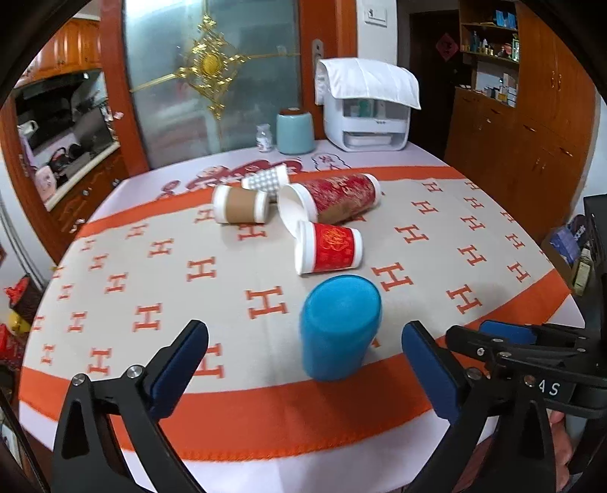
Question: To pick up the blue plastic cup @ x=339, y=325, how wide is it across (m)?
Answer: 0.059 m

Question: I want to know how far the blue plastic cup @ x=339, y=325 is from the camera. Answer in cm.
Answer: 15.5 cm

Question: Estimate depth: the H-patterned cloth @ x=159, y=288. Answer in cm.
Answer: 30.7 cm

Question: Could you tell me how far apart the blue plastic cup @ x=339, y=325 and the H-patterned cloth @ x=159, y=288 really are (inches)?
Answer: 11.3 in

